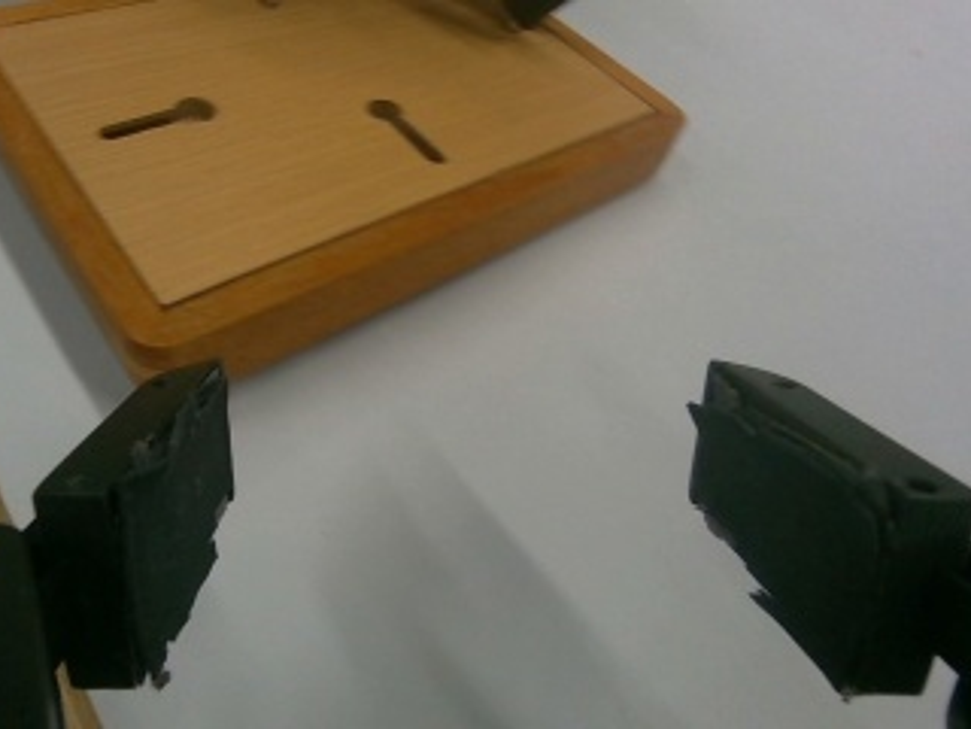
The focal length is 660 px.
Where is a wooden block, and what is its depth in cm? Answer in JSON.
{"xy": [256, 208], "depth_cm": 15.2}
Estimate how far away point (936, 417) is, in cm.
17.1
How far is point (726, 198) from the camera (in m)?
0.21
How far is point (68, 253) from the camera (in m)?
0.14
